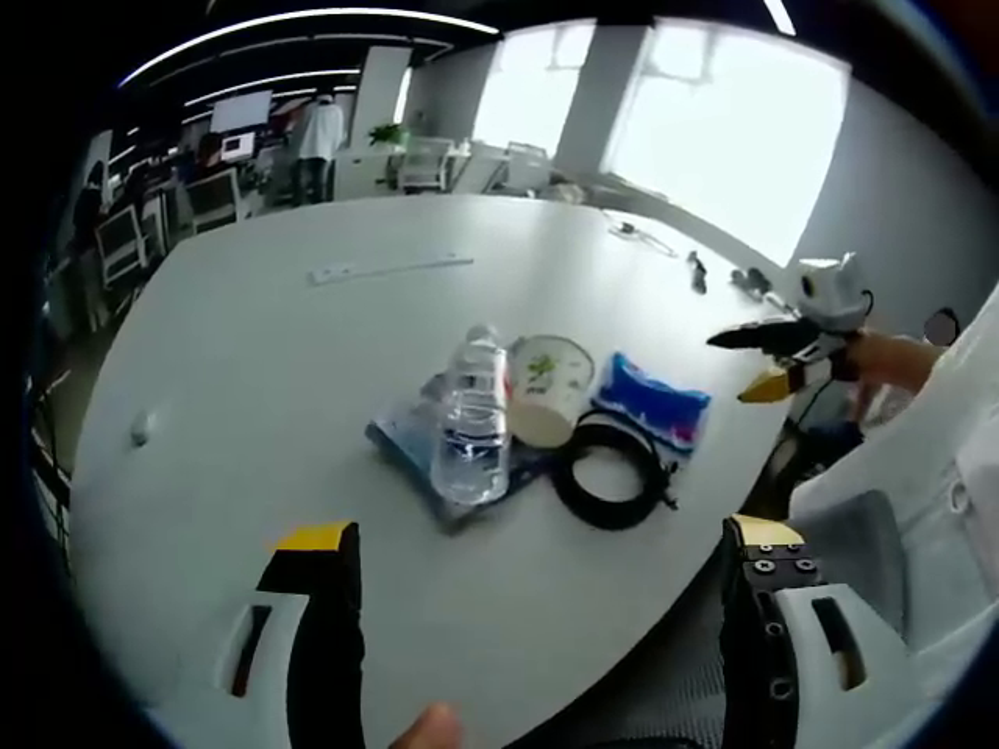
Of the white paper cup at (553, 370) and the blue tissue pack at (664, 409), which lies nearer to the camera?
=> The white paper cup.
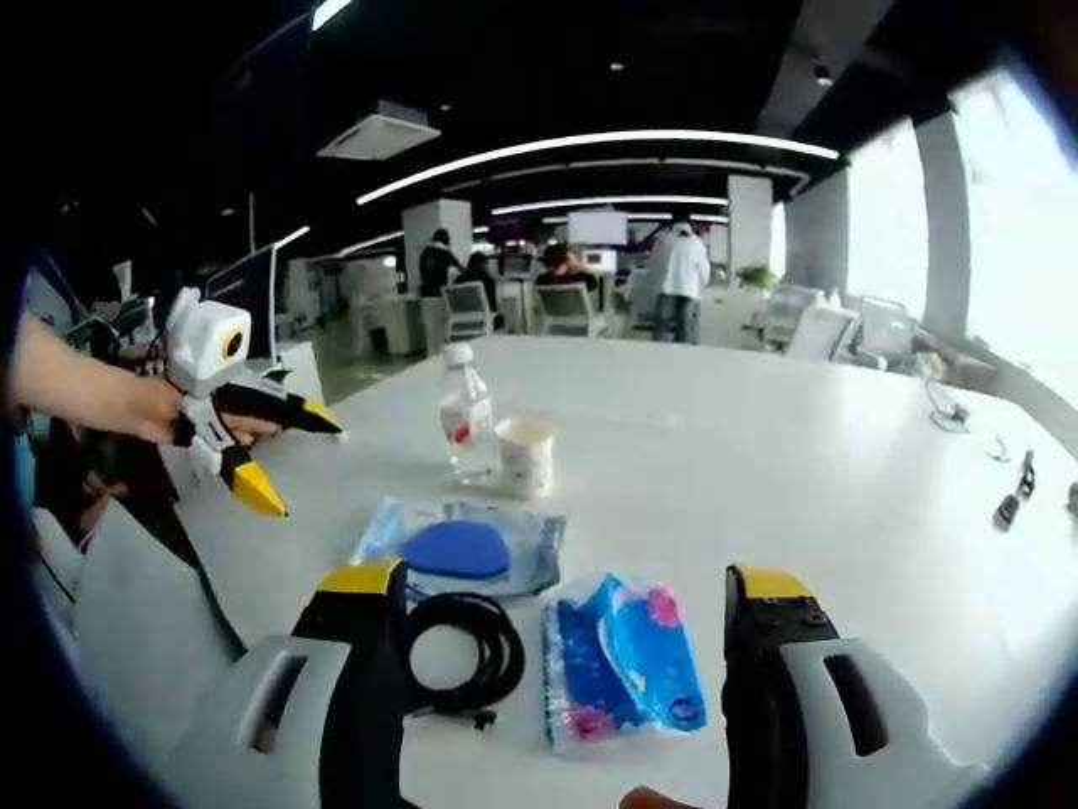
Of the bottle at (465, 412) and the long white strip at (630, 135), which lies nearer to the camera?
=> The bottle.
